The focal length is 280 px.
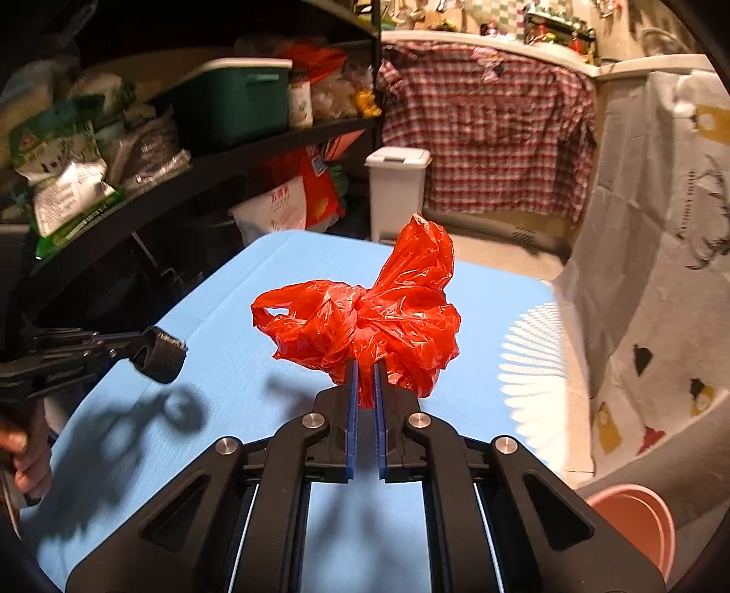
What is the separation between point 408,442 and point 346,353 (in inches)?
2.57

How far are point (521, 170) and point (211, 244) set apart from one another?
39.22 inches

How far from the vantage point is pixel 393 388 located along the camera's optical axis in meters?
0.098

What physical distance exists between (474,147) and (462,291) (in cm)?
78.9

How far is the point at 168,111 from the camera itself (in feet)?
1.006

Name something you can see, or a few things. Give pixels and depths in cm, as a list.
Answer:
- crumpled red plastic bag [370, 310]: 14.0 cm
- blue table [255, 283]: 34.9 cm

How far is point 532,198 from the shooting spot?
0.855 m

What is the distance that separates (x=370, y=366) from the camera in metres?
0.124

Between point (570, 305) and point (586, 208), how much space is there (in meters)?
0.360

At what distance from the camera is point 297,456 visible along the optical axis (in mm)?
64

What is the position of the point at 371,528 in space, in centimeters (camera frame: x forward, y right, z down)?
(14.3, 0.5, 15.5)

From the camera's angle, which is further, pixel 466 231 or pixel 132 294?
pixel 466 231

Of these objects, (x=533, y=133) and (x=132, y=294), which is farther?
(x=533, y=133)

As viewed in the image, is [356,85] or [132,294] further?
[356,85]

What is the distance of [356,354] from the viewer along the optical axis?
0.128 m

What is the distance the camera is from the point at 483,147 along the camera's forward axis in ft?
2.729

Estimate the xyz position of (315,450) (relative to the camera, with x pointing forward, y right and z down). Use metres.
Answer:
(0.070, -0.014, 0.042)

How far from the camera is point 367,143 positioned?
3.130ft
